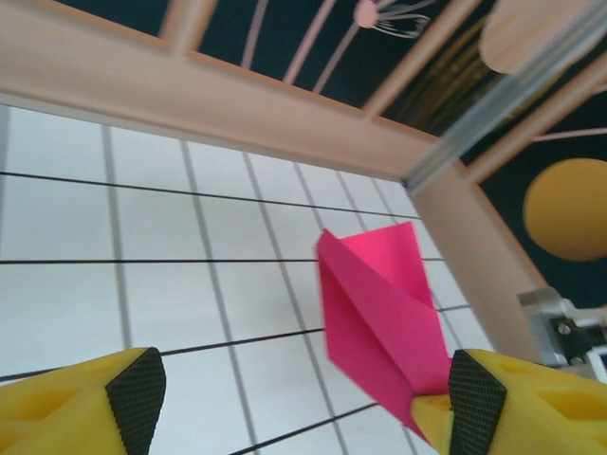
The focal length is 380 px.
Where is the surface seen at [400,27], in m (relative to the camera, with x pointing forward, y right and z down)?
(0.543, 0.144, -0.296)

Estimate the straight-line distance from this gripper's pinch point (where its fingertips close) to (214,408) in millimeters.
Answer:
296

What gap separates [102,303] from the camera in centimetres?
34.5

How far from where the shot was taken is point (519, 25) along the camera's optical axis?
2.033 ft

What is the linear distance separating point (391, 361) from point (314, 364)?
0.177 meters

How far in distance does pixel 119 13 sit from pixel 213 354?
38.0 centimetres

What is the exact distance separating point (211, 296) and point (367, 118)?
445mm

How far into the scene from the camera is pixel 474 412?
0.081 meters

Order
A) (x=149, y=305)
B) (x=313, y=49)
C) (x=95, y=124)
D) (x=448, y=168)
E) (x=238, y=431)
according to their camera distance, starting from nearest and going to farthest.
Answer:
1. (x=238, y=431)
2. (x=149, y=305)
3. (x=95, y=124)
4. (x=313, y=49)
5. (x=448, y=168)

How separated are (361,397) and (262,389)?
133mm

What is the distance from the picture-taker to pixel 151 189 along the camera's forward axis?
45.0 centimetres

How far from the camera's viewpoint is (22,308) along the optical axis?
0.308m

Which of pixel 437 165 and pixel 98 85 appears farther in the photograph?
pixel 437 165

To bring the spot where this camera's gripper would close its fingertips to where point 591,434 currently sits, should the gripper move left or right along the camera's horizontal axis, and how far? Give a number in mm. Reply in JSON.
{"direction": "right", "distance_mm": 42}

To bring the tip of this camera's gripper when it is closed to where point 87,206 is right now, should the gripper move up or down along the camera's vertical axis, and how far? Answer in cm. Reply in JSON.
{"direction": "up", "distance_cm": 5.9}

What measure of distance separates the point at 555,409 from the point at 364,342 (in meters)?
0.235

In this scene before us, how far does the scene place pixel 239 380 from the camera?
375mm

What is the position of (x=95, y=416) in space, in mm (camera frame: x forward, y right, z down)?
(65, -36, 33)

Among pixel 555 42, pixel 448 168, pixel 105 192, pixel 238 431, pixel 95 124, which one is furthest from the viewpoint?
pixel 448 168

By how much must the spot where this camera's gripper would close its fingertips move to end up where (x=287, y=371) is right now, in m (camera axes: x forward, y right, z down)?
(0.317, -0.017, 0.121)

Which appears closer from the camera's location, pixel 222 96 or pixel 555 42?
pixel 222 96

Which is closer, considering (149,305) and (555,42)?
(149,305)

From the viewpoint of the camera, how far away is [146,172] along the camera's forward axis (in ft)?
1.513

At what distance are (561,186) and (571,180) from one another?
1.7 cm

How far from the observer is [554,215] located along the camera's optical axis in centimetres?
67.9

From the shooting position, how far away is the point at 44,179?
1.253 feet

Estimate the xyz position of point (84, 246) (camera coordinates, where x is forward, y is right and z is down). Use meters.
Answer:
(0.366, -0.213, 0.017)
